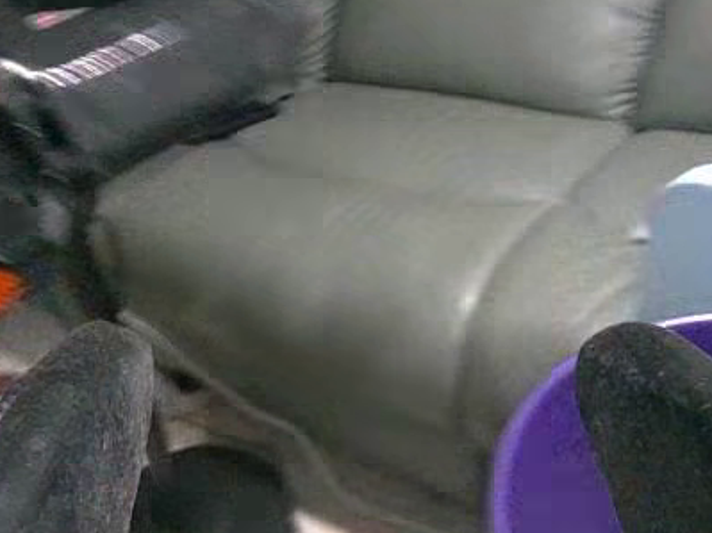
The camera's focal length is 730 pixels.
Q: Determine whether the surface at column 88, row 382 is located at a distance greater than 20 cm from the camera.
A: No.
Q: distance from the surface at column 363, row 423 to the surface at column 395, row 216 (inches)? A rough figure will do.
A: Approximately 10 in.
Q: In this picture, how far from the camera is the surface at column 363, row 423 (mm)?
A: 839 mm.
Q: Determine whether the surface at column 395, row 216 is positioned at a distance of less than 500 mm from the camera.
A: No.
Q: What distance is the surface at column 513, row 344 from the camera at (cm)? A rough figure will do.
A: Maybe 68 cm.
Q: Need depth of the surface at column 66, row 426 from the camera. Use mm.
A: I'd say 70 mm.
